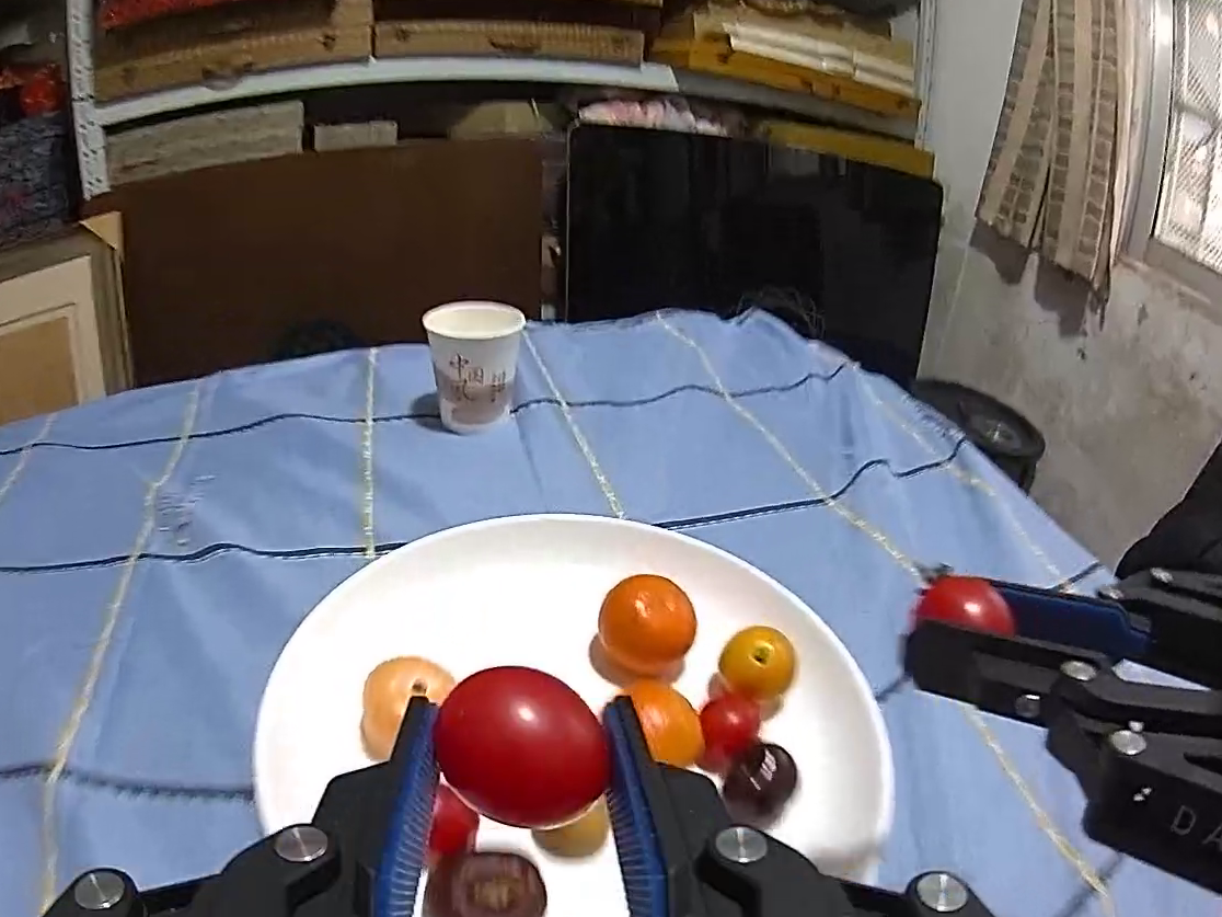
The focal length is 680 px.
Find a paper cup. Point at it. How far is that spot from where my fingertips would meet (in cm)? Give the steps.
Where the fingertips would meet: pixel (516, 728), depth ≈ 13.1 cm
Paper cup: pixel (474, 368), depth ≈ 46.0 cm
Ahead = object depth - fingertip depth = 46.0 - 13.1 = 32.9 cm
Right of the fingertips ≈ -3.0 cm
Down from the fingertips ≈ -16.4 cm
Straight-line distance = √(ahead² + right² + down²) = √(32.9² + (-3.0)² + (-16.4)²) = 36.9 cm
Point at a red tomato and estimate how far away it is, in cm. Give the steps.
Pixel: (523, 746)
Edges: (458, 684), (585, 811)
Size in the image = √((585 - 458)² + (811 - 684)²) = 180 px
Actual size ≈ 3.0 cm
Depth = focal length × actual size / size in the image = 680 × 3.0 / 180 = 11.3 cm
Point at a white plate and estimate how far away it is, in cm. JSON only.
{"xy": [332, 664], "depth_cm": 28.1}
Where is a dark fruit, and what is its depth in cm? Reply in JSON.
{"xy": [485, 902], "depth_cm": 19.9}
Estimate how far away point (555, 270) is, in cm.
127.6
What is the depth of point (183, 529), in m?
0.394
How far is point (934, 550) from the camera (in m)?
0.394
